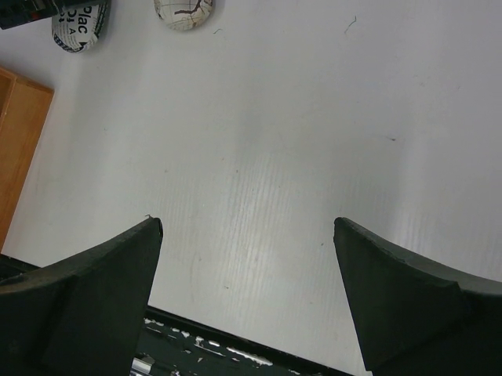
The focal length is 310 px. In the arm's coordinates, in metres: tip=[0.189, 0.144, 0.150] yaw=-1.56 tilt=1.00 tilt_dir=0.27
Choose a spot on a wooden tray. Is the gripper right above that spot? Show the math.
Wooden tray: pixel (25, 99)
Going straight down, the gripper lands at: (304, 216)
Gap right in the image ~ -0.339 m
Gap up in the image ~ 0.141 m
Image right, in the arm's axes = (cos(yaw), sin(yaw)) = (cos(-1.56), sin(-1.56)) = (0.011, -1.000)
Image up, in the arm's axes = (-sin(yaw), cos(yaw)) = (1.000, 0.011)
Move = gap right * image right + gap up * image up = -0.339 * (0.011, -1.000) + 0.141 * (1.000, 0.011) = (0.137, 0.341) m
Target = tip + move = (0.189, 0.144) + (0.137, 0.341) = (0.326, 0.485) m
Length of the move = sqrt(0.137**2 + 0.341**2) = 0.367 m
Lined up (within 0.02 m)? 0.367 >= 0.02, so no
